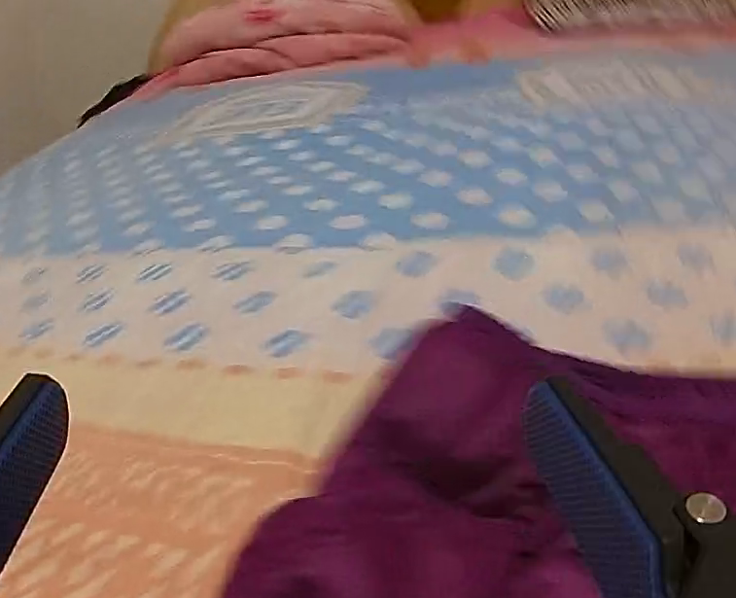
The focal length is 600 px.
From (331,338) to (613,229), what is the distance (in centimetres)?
23.8

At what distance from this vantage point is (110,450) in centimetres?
30.8

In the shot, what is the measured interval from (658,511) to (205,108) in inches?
41.23

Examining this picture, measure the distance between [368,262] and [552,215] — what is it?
0.528ft

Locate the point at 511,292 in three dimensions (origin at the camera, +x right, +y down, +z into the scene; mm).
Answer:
(95, -3, 391)

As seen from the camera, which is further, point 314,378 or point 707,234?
point 707,234

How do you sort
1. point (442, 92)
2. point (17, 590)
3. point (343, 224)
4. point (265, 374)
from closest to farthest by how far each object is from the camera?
point (17, 590)
point (265, 374)
point (343, 224)
point (442, 92)

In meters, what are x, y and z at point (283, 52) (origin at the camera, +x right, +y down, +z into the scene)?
(-0.174, -0.522, 1.189)

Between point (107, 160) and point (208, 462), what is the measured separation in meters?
0.675

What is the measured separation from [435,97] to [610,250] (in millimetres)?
507

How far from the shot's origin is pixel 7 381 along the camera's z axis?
0.368 meters

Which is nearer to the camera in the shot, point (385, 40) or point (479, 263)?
point (479, 263)

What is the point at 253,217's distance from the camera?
1.816 ft

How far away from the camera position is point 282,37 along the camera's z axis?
119.6 centimetres

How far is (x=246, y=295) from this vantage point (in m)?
0.433

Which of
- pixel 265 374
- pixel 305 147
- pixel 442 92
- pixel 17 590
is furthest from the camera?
pixel 442 92

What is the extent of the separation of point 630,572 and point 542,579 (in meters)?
0.139

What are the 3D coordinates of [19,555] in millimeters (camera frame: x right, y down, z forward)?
(-162, 133, 239)

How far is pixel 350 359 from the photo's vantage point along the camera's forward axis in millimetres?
355

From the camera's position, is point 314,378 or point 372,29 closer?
point 314,378

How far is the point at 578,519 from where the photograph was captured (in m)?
0.092

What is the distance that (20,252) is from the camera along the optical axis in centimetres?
55.8

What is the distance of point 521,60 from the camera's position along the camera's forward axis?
3.311 ft
